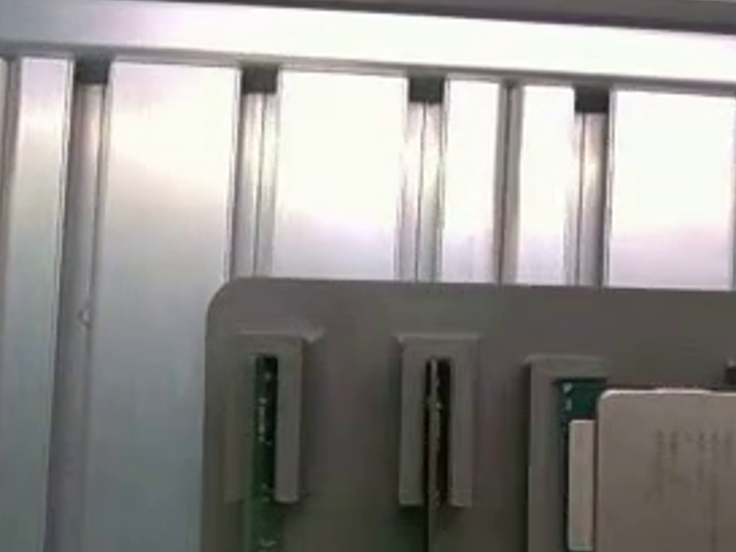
### Is the point at (20,238) less than 50 cm from the camera? True or false?
True

### Depth to the square silver processor, please. [cm]
22.2 cm

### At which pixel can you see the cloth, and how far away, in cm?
No cloth in this image

